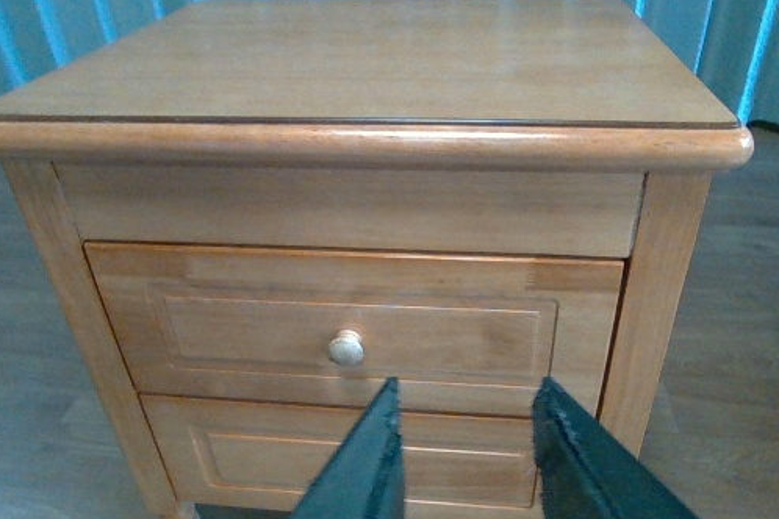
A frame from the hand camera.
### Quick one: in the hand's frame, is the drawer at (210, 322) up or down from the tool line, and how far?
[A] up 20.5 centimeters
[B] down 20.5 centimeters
[B]

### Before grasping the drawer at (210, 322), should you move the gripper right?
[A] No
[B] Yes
[A]

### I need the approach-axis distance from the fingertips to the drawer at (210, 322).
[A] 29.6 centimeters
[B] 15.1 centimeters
[A]

